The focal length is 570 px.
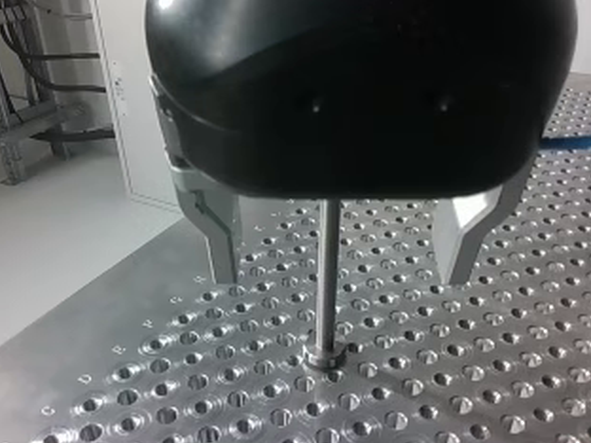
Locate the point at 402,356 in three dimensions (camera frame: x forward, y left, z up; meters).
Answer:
(0.256, -0.048, -0.060)

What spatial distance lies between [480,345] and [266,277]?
4.43 inches

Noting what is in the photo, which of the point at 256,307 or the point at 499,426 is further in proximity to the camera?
the point at 256,307

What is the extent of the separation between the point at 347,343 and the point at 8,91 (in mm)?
1986

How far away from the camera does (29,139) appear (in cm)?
201.4

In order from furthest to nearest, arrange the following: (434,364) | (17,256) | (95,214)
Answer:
(95,214) > (17,256) > (434,364)

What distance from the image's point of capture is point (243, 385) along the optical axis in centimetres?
24.0

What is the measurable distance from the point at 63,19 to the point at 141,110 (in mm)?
551

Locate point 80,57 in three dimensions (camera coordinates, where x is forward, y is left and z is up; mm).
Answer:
(1924, 711, 541)

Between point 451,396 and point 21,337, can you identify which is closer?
point 451,396

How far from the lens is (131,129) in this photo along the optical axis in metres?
1.680

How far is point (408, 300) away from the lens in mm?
290

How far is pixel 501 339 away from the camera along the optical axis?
10.45 inches

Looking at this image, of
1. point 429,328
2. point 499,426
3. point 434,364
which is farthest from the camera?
point 429,328

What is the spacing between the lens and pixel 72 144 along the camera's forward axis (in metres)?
2.132

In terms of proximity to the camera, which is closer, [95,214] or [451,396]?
[451,396]

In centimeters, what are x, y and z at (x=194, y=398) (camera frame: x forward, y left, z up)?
(23.4, 4.1, -7.2)

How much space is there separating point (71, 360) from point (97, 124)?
6.374 ft

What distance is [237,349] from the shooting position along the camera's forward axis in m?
0.259

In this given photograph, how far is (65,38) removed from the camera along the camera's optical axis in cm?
194.1

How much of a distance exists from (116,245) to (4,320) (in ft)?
1.191

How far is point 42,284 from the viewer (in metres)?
1.459

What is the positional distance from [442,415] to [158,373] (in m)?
0.119
